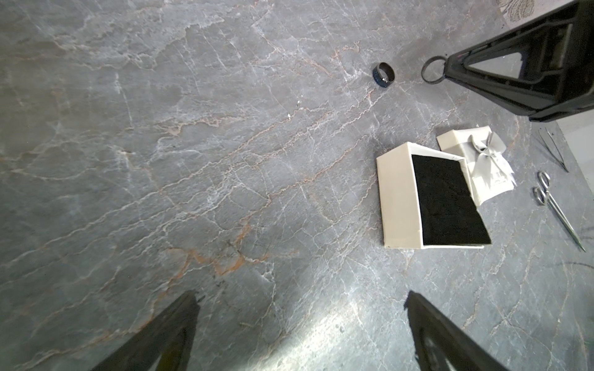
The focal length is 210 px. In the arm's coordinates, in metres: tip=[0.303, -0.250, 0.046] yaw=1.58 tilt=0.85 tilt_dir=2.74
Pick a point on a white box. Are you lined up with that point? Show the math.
White box: pixel (399, 196)
Where the gripper would land if it went straight down: (278, 287)
Gap right in the picture ~ 0.086 m
Gap up in the picture ~ 0.055 m
Picture right, in the arm's axes = (cos(yaw), sin(yaw)) = (cos(1.58), sin(1.58)) = (-0.009, 1.000)
Picture up, in the arm's axes = (-sin(yaw), cos(yaw)) = (-1.000, -0.009)
Move = gap right * picture right + gap up * picture up = 0.086 * (-0.009, 1.000) + 0.055 * (-1.000, -0.009) = (-0.056, 0.086) m
New position = tip + move = (0.303, -0.250) + (-0.056, 0.086) = (0.247, -0.164) m
Distance to move = sqrt((-0.056)**2 + 0.086**2) = 0.103 m
Lined up (within 0.02 m)? 0.103 >= 0.02, so no
